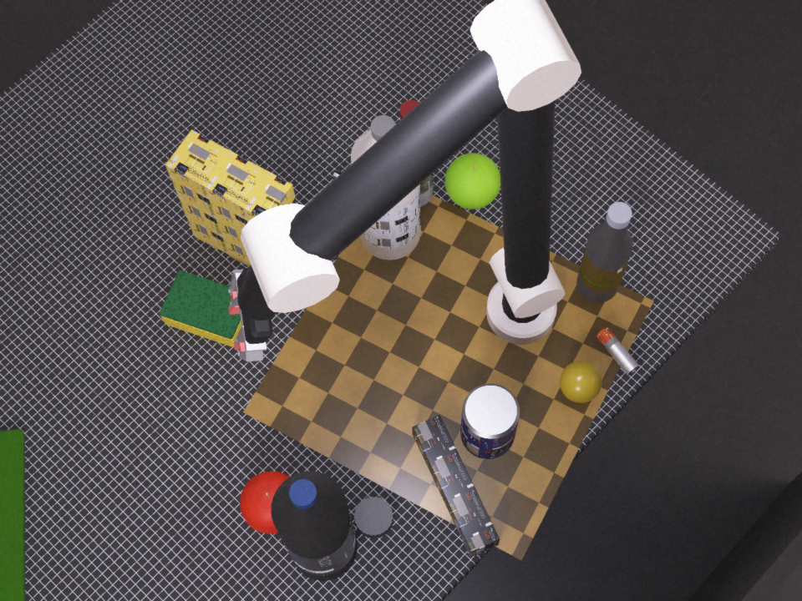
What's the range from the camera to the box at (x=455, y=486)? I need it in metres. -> 1.70 m
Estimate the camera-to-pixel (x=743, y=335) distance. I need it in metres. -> 2.65 m
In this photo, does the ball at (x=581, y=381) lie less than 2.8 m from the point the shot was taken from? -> yes
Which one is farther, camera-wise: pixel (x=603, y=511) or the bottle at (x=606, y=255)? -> pixel (x=603, y=511)
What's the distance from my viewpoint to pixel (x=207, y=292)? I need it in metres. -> 1.81 m
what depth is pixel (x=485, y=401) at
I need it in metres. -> 1.67 m
